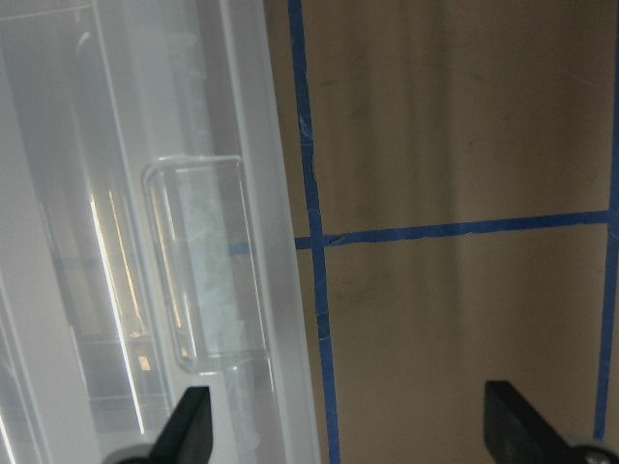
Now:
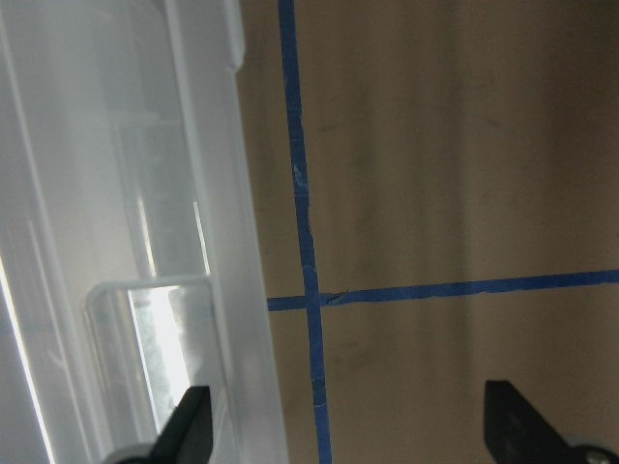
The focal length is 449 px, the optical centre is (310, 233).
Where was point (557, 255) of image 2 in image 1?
[536, 199]
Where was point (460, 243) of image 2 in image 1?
[449, 187]
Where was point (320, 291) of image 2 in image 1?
[324, 233]
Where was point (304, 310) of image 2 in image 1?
[309, 250]
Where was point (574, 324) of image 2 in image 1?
[552, 262]
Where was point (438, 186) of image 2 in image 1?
[429, 135]
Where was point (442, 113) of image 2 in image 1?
[431, 69]
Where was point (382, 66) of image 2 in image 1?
[378, 26]
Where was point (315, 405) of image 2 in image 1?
[320, 338]
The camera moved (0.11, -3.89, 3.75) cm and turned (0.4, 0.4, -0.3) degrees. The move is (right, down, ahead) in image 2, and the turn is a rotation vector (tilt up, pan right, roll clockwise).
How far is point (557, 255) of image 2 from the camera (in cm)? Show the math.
In image 1: (536, 199)
Lens distortion: small
With the camera's turn undone = (536, 199) rotated by (-0.4, -0.4, 0.3) degrees = (532, 203)
Parallax in y = 203 - 255 = -52 px
Pixels from centre = 203 - 233 = -30 px
Depth = (focal length · move down - pixels from centre · move ahead) / parallax = (449 · (-3.89) - (-30) · 3.75) / (-52) = (-1746.61 - (-112.5)) / (-52) = -1634.11 / (-52) = 31.4 cm
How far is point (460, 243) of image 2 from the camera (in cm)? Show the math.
In image 1: (449, 187)
Lens distortion: small
With the camera's turn undone = (449, 187) rotated by (-0.4, -0.4, 0.3) degrees = (446, 191)
Parallax in y = 191 - 243 = -52 px
Pixels from centre = 191 - 233 = -42 px
Depth = (focal length · move down - pixels from centre · move ahead) / parallax = (449 · (-3.89) - (-42) · 3.75) / (-52) = (-1746.61 - (-157.5)) / (-52) = -1589.11 / (-52) = 30.6 cm
